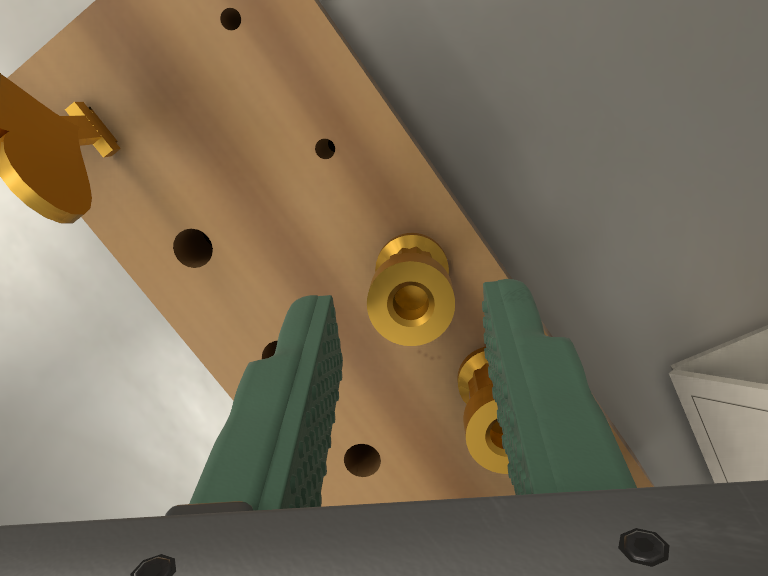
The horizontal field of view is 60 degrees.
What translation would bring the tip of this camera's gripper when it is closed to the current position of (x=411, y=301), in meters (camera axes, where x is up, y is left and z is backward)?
(0.005, -0.001, -0.029)

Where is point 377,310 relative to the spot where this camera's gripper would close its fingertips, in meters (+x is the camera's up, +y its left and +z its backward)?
(0.003, 0.008, -0.019)

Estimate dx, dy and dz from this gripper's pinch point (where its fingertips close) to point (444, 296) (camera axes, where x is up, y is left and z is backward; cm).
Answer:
(0.6, -1.0, -1.7)

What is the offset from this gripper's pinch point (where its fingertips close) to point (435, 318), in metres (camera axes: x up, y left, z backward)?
(0.000, -0.008, -0.019)

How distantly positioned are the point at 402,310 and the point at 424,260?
18 mm

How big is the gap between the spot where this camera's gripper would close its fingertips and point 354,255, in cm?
6.4

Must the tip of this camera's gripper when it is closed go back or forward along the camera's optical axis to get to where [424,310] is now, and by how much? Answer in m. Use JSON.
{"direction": "forward", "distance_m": 0.023}

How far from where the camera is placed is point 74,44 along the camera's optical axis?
0.684 ft

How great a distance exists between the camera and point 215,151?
0.706 ft

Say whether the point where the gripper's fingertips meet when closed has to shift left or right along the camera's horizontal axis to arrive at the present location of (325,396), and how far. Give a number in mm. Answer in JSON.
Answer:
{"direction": "left", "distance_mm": 19}

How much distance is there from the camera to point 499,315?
0.141m

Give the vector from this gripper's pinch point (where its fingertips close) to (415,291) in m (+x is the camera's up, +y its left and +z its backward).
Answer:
(0.008, -0.003, -0.028)

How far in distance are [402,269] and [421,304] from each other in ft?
0.059

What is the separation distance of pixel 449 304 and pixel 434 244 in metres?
0.039

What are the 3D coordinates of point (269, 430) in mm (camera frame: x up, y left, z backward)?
(-24, 19, -112)

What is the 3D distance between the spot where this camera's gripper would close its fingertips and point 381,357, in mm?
69

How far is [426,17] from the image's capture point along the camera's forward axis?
237mm

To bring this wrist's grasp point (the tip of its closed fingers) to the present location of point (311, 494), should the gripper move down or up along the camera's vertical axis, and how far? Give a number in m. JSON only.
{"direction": "down", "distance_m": 0.027}

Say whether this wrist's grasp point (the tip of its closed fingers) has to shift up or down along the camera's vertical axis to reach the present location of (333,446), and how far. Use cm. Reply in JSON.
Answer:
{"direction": "down", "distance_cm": 4.8}

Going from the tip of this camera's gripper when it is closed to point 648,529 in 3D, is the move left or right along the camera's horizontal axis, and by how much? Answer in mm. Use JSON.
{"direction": "right", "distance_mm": 21}
